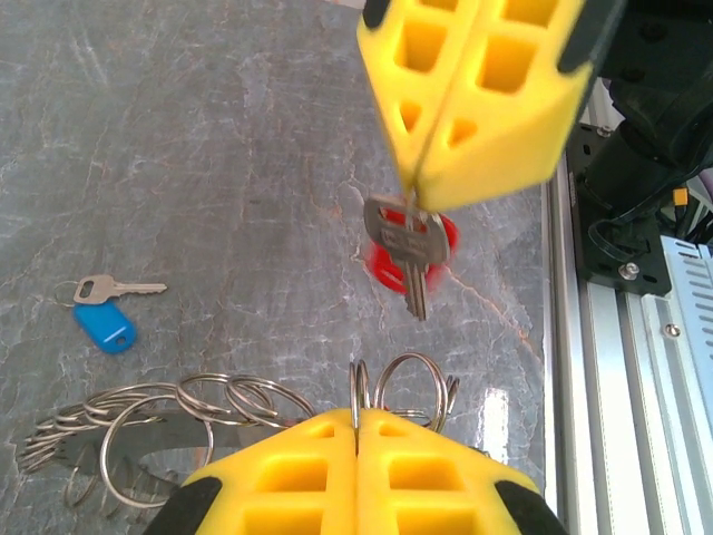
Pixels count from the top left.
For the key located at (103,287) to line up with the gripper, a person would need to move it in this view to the right.
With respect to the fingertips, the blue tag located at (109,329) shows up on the left side of the frame.
